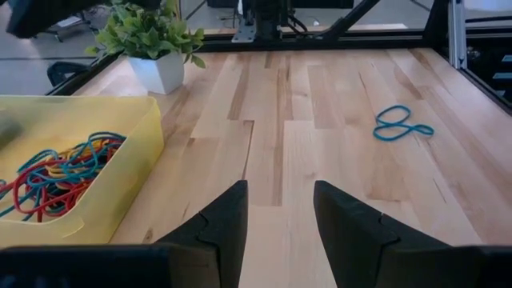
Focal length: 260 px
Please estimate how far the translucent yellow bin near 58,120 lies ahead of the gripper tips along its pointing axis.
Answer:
0.254 metres
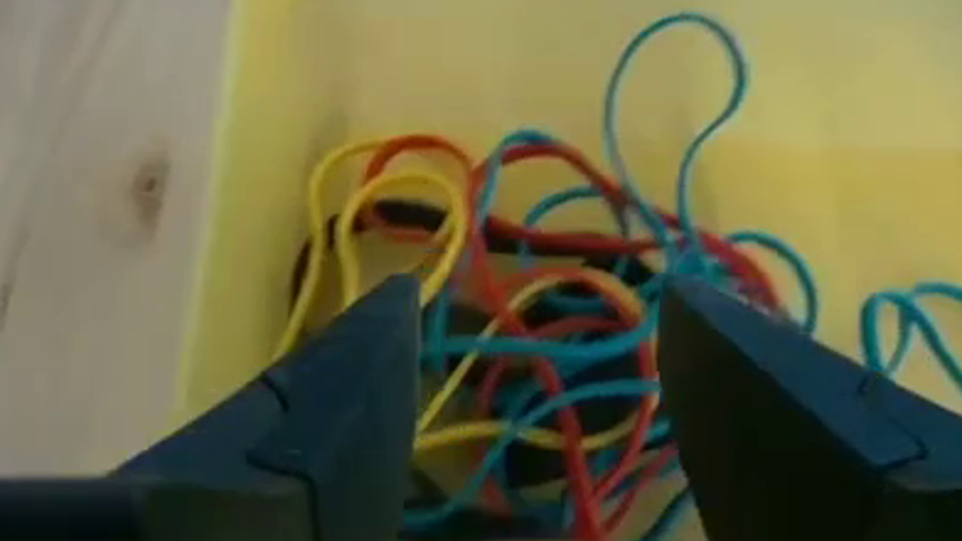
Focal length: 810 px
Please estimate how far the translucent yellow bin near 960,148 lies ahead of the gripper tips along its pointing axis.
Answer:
0.125 metres
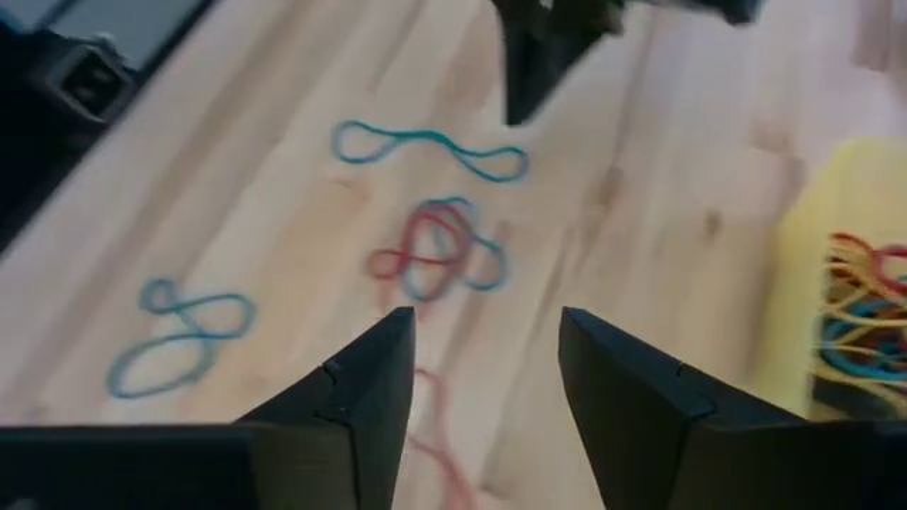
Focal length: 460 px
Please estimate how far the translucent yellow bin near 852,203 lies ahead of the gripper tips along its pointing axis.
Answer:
0.160 metres
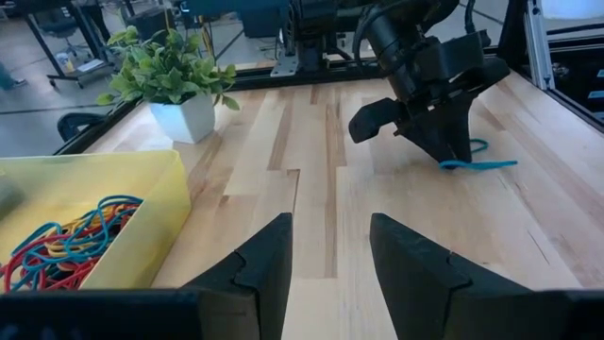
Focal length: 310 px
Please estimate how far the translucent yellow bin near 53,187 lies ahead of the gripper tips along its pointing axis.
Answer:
0.238 metres
